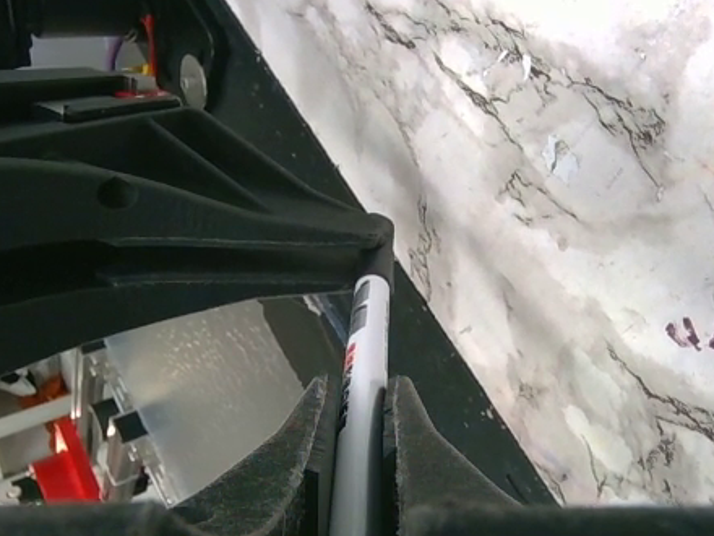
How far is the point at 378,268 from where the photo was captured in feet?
0.647

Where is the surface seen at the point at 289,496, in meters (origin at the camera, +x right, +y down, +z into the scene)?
(-0.008, 0.028, 0.078)

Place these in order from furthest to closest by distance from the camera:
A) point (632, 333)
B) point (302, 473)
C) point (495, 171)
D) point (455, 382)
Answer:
point (455, 382)
point (495, 171)
point (632, 333)
point (302, 473)

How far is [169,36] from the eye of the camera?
1.197 ft

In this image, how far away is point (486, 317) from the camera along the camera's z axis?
229mm

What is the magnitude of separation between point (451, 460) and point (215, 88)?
0.305m

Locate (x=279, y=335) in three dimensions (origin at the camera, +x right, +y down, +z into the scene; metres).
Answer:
(-0.043, 0.039, 0.363)

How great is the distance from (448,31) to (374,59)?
4.1cm

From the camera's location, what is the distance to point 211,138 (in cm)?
20.9

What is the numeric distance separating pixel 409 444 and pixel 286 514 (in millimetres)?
32

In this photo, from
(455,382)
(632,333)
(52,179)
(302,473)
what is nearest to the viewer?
(302,473)

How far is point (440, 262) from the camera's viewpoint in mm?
241

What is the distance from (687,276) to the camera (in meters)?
0.163

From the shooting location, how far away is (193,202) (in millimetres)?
174

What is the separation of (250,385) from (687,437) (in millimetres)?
296

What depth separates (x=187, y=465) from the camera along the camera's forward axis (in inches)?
23.72

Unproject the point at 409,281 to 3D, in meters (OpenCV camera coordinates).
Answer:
(0.022, 0.006, 0.261)

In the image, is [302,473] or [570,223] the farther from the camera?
[570,223]

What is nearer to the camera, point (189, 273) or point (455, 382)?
point (189, 273)

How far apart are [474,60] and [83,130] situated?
118 mm

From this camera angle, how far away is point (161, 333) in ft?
1.824

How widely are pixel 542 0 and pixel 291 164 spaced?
16.1 cm

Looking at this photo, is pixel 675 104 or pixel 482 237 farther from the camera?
pixel 482 237
